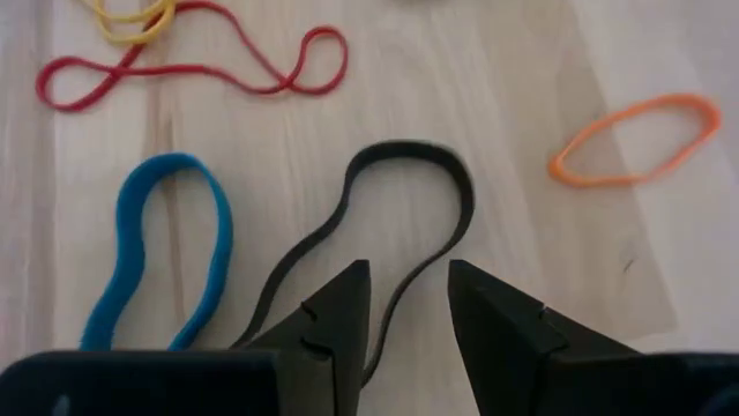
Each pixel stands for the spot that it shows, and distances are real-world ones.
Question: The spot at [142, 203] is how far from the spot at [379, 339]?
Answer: About 10.5cm apart.

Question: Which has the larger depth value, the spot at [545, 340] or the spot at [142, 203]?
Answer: The spot at [142, 203] sits farther back.

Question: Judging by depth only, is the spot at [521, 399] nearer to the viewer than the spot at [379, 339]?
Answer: Yes

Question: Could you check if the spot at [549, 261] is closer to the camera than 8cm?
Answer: No

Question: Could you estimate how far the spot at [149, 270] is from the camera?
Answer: The spot at [149, 270] sits about 13.9cm away.

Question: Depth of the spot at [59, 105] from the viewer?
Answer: Close to 15.1cm.

